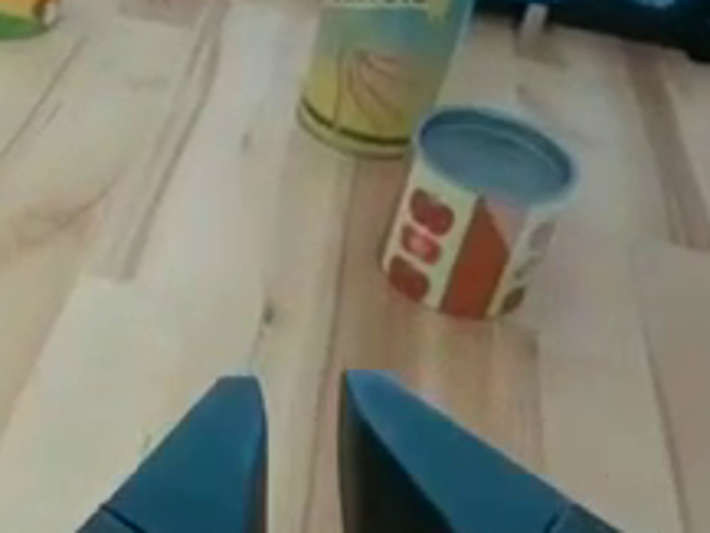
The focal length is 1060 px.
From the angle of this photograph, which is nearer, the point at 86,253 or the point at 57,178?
the point at 86,253

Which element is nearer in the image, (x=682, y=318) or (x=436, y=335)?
(x=436, y=335)

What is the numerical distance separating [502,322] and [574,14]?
300 millimetres

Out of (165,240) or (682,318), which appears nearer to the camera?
(165,240)

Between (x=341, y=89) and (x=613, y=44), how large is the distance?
9.41 inches

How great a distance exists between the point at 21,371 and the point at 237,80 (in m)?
0.231

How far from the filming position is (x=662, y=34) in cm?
66.3

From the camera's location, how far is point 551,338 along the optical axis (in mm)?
424

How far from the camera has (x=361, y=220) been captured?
1.500ft

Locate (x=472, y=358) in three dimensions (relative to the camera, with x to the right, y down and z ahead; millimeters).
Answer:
(42, 34, 404)

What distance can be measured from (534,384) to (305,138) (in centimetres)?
16.6

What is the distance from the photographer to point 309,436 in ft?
1.160

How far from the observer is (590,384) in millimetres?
408

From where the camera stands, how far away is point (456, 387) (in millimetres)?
389

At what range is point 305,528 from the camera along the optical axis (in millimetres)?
325

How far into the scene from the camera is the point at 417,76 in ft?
1.566

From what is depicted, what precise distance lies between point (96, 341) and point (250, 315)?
0.060 meters

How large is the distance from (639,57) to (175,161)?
31.9 centimetres

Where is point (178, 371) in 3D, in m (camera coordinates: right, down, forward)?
(-0.061, 0.036, 0.362)

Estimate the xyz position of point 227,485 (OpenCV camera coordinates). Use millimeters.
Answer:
(-10, 16, 78)

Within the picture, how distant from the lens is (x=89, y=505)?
0.311 meters
